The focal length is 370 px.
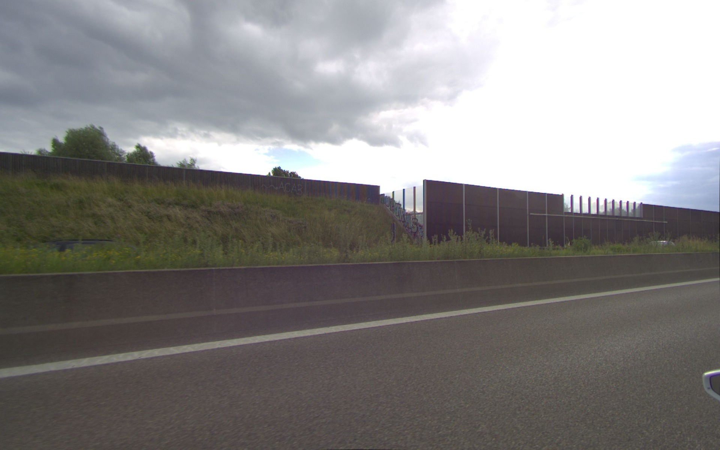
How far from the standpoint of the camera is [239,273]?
18.9ft

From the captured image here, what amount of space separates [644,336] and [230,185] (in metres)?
34.5

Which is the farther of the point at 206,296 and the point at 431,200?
the point at 431,200

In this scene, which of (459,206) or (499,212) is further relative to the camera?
(499,212)

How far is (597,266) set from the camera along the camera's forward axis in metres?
11.1

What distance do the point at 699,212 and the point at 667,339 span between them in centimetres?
8509

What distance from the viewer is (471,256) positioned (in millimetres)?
8884

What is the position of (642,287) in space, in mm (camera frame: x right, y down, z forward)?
(7844, 1616, 10331)

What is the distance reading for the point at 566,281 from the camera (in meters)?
10.1

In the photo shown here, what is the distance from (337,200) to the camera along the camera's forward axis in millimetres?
40339

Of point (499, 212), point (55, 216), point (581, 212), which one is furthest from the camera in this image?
point (581, 212)

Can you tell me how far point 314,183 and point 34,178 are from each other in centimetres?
2354

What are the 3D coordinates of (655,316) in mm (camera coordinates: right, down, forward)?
(5419, 1571, 6830)

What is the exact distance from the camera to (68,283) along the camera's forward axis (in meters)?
4.68

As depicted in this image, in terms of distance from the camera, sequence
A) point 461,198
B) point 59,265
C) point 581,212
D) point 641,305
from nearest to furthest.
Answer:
point 59,265 < point 641,305 < point 461,198 < point 581,212

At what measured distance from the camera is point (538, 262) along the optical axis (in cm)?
962

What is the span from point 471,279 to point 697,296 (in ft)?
18.8

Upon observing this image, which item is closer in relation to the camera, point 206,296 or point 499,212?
point 206,296

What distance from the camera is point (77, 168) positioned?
30.3m

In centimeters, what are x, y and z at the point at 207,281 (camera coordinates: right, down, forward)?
(-232, 77, 553)

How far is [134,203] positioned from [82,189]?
416cm

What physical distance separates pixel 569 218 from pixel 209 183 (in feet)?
139

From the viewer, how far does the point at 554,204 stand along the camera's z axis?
44.9m
